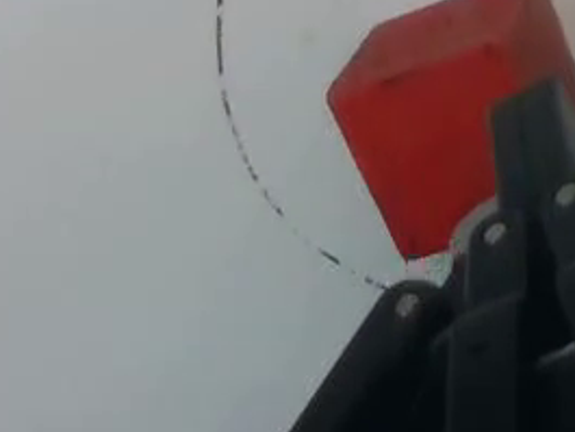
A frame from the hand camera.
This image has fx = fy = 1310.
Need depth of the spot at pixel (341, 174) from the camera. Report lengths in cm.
The depth is 39.2 cm.

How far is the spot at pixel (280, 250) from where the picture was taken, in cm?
That's 41.4 cm.

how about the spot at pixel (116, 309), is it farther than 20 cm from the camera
Yes.

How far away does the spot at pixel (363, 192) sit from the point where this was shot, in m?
Roughly 0.392 m from the viewpoint.

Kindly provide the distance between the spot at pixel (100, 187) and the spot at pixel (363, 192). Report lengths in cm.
About 8.8 cm.

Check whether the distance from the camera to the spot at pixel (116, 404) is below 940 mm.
Yes.

